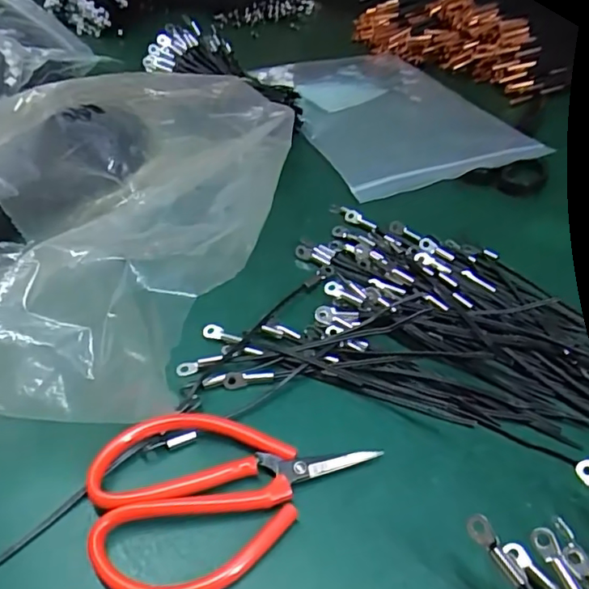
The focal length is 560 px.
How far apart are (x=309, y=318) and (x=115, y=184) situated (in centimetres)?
12.4

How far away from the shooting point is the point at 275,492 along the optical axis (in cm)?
22.4

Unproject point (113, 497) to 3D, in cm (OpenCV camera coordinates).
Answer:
(-7.0, 7.9, 21.9)

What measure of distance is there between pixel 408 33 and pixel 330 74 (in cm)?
10.2

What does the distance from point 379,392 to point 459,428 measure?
39 millimetres

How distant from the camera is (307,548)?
0.705 feet

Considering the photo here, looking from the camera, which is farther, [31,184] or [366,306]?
[366,306]

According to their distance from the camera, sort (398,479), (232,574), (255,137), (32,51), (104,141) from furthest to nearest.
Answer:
(32,51) > (255,137) > (104,141) > (398,479) > (232,574)

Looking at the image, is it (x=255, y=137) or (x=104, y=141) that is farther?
(x=255, y=137)

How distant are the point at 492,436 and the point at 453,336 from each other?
0.174ft

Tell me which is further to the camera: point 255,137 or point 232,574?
point 255,137

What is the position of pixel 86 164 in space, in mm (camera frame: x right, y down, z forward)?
(-104, -65, 281)

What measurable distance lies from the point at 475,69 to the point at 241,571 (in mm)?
484

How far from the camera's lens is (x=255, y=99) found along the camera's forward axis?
391 mm

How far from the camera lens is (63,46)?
1.707 feet

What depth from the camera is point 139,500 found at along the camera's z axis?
218mm

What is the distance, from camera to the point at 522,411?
255 mm

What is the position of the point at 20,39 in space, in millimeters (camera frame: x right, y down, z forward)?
(-249, -232, 512)

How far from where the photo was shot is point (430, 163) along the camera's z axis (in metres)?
0.404

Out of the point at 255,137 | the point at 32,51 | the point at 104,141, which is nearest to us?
the point at 104,141

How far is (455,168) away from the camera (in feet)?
1.295

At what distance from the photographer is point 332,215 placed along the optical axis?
1.232 feet

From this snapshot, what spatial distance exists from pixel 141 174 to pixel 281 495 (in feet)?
0.599
